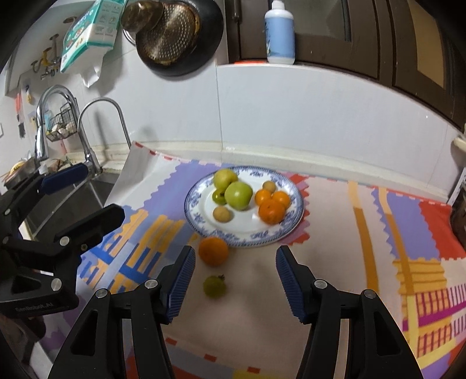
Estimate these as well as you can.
Prompt: Can you estimate how wide the green apple at (238, 194) actually is? Use millimetres.
Response: about 44 millimeters

Prompt: Would you mind estimating how wide the orange at (212, 250) is? Use millimetres.
Response: about 41 millimeters

Prompt: Compute the norm of the vector from the orange at (212, 250) to the patterned cloth at (360, 237). Use millimetres.
Response: about 246 millimeters

